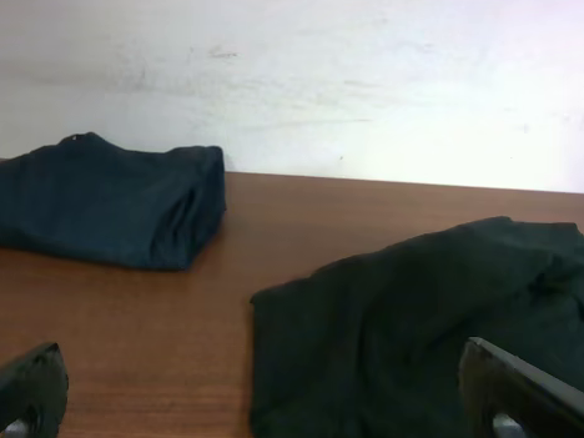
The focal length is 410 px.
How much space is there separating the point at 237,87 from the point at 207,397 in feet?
1.392

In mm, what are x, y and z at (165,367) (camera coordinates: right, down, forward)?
(-94, 110, 294)

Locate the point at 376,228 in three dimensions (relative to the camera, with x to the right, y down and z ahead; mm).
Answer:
(103, 12, 509)

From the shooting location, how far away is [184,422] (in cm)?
25.9

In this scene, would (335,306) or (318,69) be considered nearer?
(335,306)

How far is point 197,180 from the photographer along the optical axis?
0.486 m

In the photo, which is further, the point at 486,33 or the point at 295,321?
the point at 486,33

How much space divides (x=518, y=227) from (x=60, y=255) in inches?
20.58

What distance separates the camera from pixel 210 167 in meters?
0.526

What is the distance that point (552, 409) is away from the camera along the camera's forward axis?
0.068 meters

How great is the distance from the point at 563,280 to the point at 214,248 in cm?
36.7

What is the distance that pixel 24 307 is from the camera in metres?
0.328

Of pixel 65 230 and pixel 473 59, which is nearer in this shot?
pixel 65 230

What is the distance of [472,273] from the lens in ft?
1.400

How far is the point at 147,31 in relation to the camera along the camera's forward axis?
0.527 metres

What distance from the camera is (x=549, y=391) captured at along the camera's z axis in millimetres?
70

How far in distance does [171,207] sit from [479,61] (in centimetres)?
46.4
